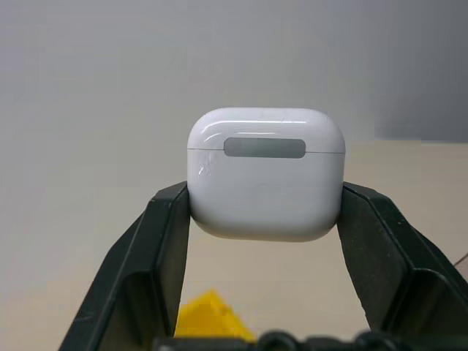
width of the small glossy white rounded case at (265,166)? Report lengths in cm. 4.8
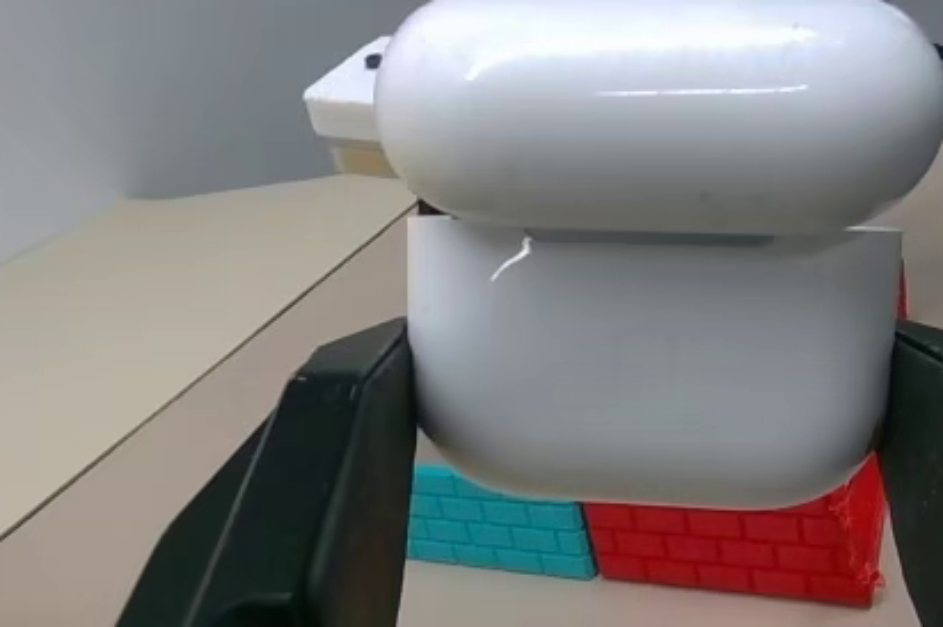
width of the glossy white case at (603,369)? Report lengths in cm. 2.7
